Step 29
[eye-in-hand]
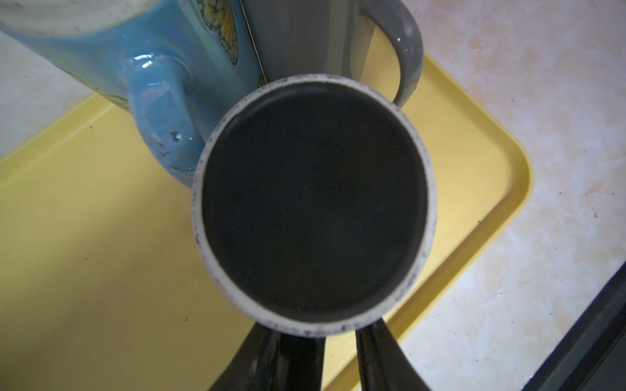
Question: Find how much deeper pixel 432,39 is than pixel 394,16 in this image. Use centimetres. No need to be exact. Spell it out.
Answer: Ten centimetres.

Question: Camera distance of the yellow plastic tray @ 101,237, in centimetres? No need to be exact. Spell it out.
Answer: Sixteen centimetres.

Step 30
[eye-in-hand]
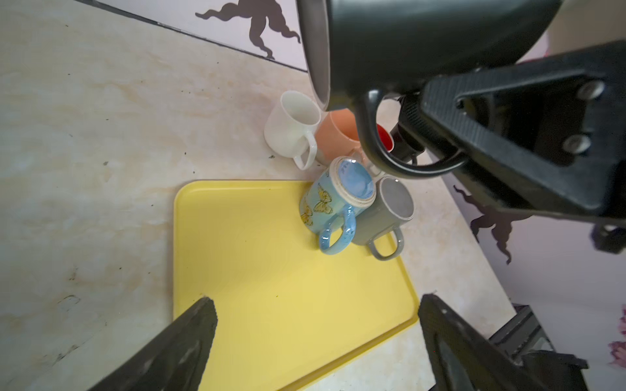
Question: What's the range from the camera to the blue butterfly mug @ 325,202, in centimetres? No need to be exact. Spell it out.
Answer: Thirty-two centimetres.

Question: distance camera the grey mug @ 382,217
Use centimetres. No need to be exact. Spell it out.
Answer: Thirty-four centimetres.

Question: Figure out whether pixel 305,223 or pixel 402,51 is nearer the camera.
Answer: Pixel 402,51.

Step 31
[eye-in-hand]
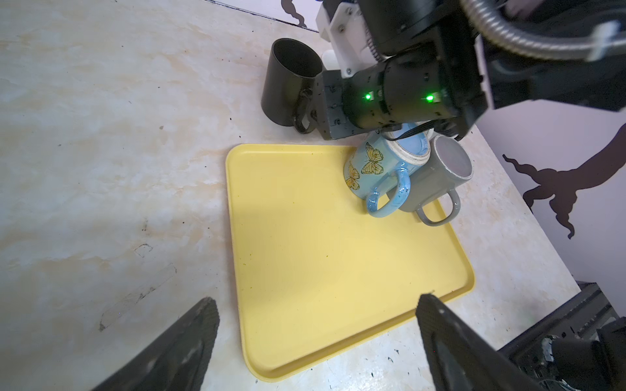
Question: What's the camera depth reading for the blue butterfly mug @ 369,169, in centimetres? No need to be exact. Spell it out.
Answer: Thirty-two centimetres.

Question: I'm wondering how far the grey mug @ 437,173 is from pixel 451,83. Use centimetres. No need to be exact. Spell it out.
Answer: Nineteen centimetres.

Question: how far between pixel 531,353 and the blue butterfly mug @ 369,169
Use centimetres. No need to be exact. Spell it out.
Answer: Thirty-eight centimetres.

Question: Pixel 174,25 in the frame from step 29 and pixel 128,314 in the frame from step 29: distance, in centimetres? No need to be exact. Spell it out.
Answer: Seventeen centimetres.

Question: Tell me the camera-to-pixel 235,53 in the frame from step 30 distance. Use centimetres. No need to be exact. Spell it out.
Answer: Fifty-two centimetres.

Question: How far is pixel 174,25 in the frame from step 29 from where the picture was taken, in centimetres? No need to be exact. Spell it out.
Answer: Eight centimetres.

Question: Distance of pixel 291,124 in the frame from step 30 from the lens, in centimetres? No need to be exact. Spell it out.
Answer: Thirty-eight centimetres.

